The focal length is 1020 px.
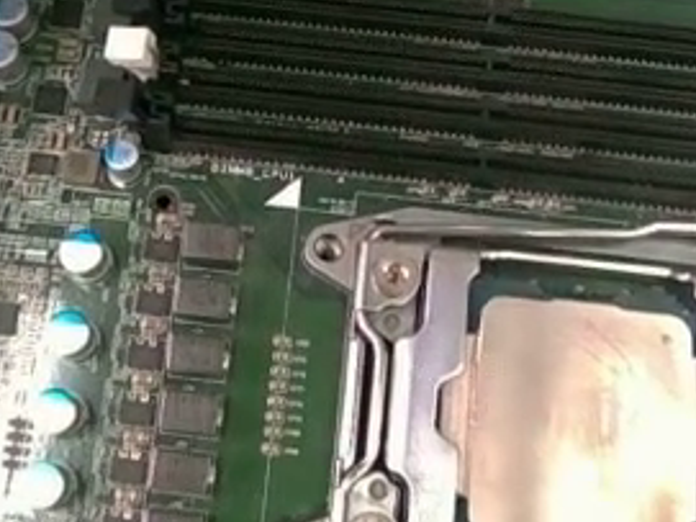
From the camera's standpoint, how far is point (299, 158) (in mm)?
195

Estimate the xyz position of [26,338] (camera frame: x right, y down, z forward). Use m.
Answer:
(-0.059, 0.014, 0.184)

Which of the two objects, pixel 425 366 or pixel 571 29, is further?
pixel 571 29

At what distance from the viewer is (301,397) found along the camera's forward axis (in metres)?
0.186

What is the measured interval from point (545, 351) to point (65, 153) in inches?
3.82

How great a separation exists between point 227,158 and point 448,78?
4.6 centimetres

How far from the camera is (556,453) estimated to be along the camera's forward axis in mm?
180

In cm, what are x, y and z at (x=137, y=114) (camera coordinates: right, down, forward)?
(-3.8, -2.6, 17.9)

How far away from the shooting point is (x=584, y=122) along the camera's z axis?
20.1 cm

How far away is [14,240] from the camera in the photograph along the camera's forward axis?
18.8 cm

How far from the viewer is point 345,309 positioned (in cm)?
19.0

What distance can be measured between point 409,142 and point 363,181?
0.012 meters

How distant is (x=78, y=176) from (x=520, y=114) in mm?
86

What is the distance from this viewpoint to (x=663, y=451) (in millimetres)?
181

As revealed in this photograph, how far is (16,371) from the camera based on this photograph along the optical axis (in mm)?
183
